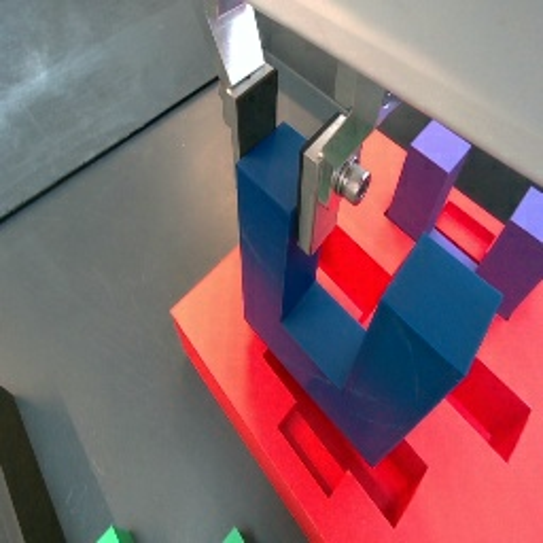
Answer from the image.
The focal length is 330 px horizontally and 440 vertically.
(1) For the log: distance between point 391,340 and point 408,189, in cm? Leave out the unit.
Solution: 15.0
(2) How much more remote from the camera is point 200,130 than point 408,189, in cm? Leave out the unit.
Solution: 15.6
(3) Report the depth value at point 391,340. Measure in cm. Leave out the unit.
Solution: 11.9
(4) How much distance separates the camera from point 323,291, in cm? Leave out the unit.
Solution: 19.4
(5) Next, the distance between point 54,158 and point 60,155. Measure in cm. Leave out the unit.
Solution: 0.6
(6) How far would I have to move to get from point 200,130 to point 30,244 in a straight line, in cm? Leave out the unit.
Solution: 20.1
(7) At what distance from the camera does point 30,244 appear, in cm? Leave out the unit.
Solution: 32.4
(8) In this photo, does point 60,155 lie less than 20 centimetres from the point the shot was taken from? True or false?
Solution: false
